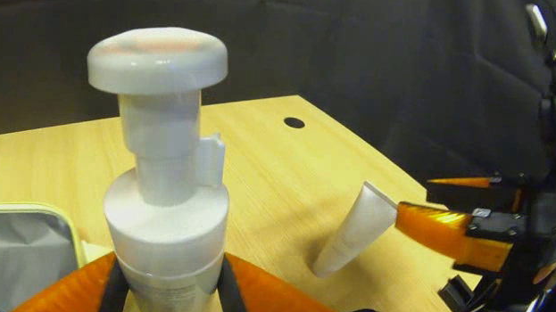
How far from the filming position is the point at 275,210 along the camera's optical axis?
0.48 m

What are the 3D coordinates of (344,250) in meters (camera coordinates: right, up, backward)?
(0.093, -0.134, -0.344)

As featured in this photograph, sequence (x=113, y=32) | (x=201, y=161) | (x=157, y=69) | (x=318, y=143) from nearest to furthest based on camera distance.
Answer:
(x=157, y=69) < (x=201, y=161) < (x=113, y=32) < (x=318, y=143)

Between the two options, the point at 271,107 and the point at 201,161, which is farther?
the point at 271,107

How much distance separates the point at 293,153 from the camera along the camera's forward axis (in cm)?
64.3

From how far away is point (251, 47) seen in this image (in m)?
0.65

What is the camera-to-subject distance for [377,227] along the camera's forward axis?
31.3 cm

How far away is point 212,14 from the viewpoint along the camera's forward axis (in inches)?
20.34

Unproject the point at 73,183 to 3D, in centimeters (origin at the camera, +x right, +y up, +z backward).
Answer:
(-34.6, -6.0, -39.9)

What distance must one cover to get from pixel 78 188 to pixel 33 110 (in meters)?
0.24

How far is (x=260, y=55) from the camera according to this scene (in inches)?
27.30

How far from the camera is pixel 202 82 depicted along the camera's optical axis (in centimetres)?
6.5

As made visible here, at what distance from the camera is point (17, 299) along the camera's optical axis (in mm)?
200

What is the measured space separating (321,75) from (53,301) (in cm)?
97.1

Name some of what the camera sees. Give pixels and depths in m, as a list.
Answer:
- tube (357,234): 0.328 m
- white plastic pump bottle (165,224): 0.085 m

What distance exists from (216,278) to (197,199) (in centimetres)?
5.5

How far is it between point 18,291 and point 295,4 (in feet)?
2.79

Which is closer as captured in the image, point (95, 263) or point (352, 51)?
point (95, 263)
